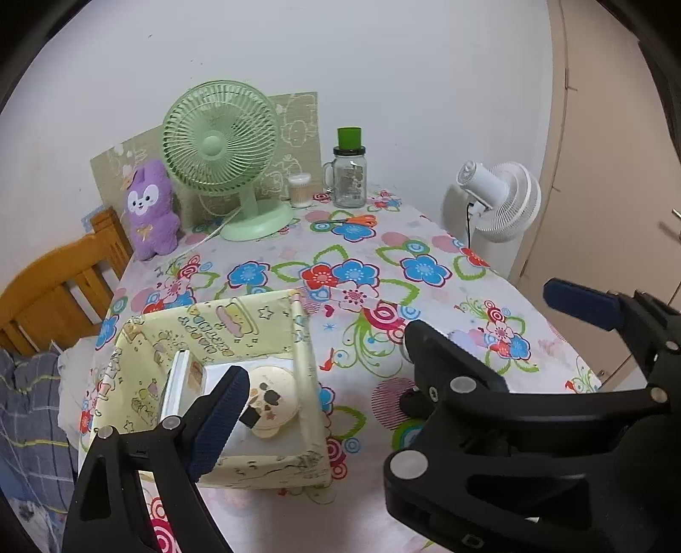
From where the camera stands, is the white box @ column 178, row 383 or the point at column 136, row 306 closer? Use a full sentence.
Of the white box @ column 178, row 383 and the point at column 136, row 306, nearest the camera position is the white box @ column 178, row 383.

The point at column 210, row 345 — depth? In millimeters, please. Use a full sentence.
The point at column 210, row 345 lies at roughly 250 mm from the camera.

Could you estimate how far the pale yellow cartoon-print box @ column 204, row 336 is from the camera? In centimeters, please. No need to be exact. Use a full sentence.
From the viewpoint of this photo, the pale yellow cartoon-print box @ column 204, row 336 is 24 cm away.

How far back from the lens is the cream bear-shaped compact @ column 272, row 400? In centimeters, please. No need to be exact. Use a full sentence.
From the viewpoint of this photo, the cream bear-shaped compact @ column 272, row 400 is 24 cm away.

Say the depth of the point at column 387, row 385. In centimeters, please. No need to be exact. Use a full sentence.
The estimated depth of the point at column 387, row 385 from the camera is 27 cm.

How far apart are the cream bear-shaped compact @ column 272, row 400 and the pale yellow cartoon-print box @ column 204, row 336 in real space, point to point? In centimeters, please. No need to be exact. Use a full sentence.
The straight-line distance between the cream bear-shaped compact @ column 272, row 400 and the pale yellow cartoon-print box @ column 204, row 336 is 10 cm.

